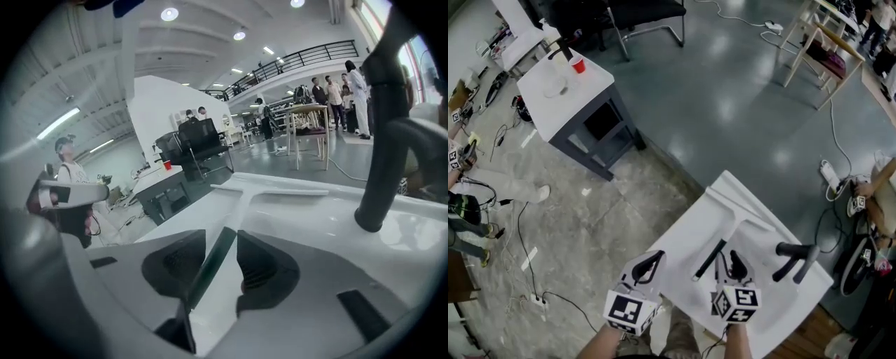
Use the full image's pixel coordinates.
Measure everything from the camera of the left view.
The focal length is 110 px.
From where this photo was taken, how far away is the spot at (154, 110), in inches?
99.8 inches
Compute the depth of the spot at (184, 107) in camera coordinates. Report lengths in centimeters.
324.9 centimeters
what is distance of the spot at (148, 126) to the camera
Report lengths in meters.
2.420 meters
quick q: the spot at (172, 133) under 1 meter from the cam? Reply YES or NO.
NO
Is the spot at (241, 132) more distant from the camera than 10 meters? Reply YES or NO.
NO
